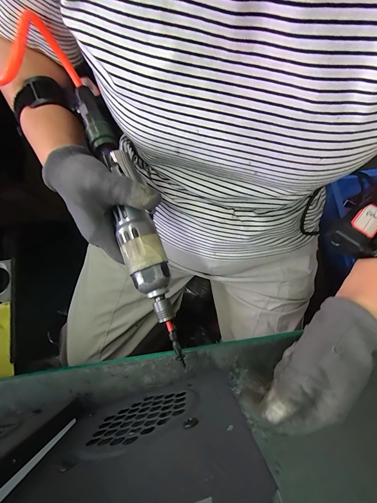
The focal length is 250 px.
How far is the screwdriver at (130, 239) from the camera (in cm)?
26.2
